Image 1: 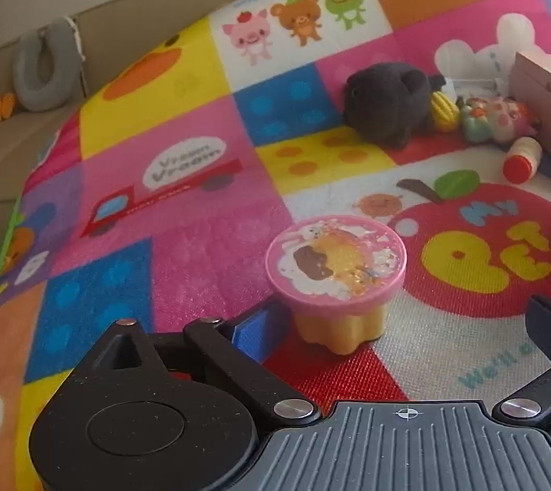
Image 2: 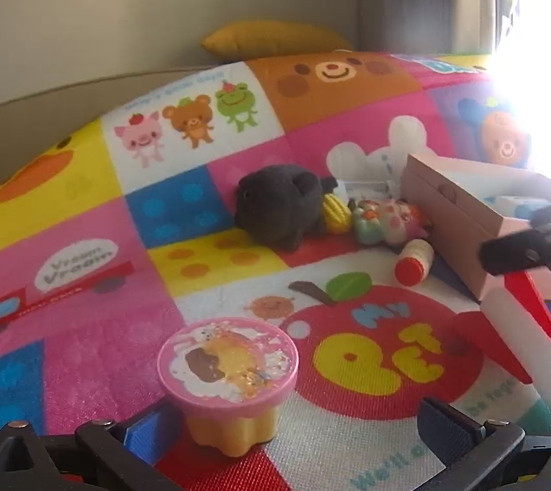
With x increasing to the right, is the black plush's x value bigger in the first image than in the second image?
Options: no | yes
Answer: yes
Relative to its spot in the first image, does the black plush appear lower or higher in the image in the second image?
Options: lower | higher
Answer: lower
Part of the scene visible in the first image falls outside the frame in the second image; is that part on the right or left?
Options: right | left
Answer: left
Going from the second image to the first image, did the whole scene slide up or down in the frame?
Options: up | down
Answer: up
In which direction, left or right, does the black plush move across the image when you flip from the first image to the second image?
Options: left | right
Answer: left
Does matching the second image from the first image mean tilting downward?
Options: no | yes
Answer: no
